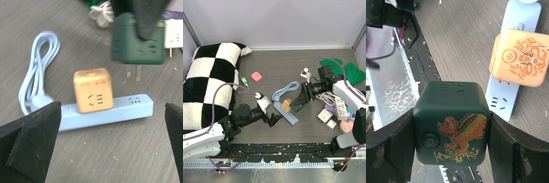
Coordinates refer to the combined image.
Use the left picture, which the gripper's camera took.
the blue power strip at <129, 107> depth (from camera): 300 mm
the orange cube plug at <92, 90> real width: 56 mm
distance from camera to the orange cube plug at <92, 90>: 271 mm
